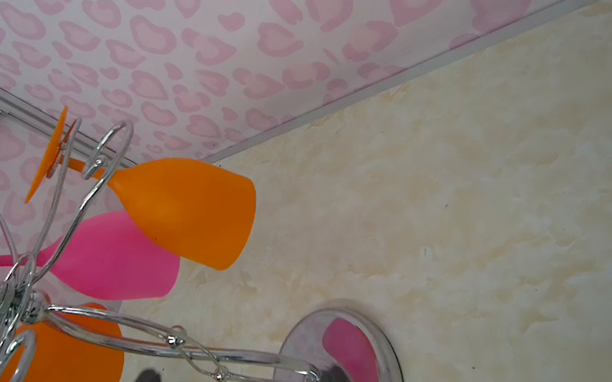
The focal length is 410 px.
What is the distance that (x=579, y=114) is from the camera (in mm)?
396

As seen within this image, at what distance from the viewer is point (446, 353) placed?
15.19 inches

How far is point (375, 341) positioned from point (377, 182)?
0.170 metres

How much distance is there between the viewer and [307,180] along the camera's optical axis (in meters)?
0.586

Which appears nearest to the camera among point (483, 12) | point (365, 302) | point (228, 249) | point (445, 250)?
point (228, 249)

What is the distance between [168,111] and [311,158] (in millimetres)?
305

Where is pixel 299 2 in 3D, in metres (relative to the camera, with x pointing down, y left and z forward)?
(-0.220, 0.012, 0.495)

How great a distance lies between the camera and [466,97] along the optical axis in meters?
0.473

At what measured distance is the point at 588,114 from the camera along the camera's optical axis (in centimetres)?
39.0

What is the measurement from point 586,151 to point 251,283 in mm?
397

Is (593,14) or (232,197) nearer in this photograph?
(232,197)

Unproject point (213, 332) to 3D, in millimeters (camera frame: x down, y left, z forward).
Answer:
(191, 138, 586)

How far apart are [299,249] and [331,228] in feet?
0.170

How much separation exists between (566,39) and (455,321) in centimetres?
27.3

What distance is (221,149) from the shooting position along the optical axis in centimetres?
81.3

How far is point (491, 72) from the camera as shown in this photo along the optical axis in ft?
1.524

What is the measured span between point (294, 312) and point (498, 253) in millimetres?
232

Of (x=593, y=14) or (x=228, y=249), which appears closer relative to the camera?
(x=228, y=249)

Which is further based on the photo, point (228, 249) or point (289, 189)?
point (289, 189)

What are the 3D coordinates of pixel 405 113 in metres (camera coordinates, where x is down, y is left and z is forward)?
(-0.090, -0.114, 0.518)

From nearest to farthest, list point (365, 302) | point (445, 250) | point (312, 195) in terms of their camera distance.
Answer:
point (445, 250), point (365, 302), point (312, 195)

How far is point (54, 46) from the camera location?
604 millimetres

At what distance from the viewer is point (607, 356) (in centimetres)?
32.4
